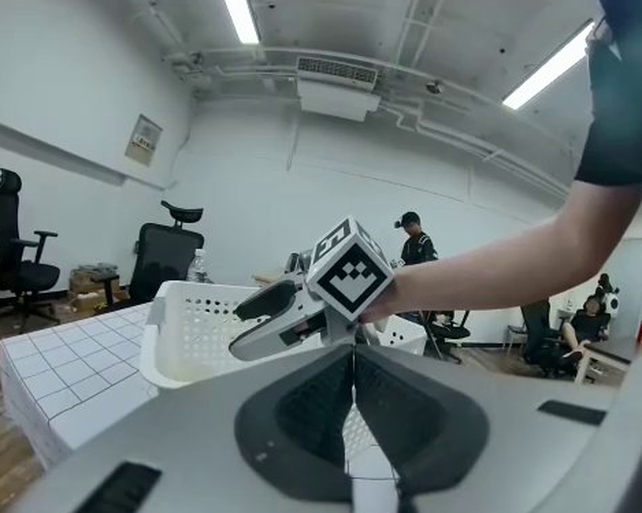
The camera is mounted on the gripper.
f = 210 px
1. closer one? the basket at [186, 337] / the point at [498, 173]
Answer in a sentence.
Between the basket at [186, 337] and the point at [498, 173], the one more in the foreground is the basket at [186, 337].
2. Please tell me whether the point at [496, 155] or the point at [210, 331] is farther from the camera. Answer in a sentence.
Of the point at [496, 155] and the point at [210, 331], the more remote from the camera is the point at [496, 155].
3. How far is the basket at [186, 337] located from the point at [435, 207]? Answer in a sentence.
distance from the basket at [186, 337] to the point at [435, 207] is roughly 3.06 m
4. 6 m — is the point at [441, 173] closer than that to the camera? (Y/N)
Y.
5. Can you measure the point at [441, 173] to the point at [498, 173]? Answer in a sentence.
The segment joining the point at [441, 173] and the point at [498, 173] has a length of 1.15 m.
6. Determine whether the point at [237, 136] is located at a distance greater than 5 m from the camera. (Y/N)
N.
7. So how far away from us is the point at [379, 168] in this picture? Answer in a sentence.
The camera is separated from the point at [379, 168] by 2.62 m.
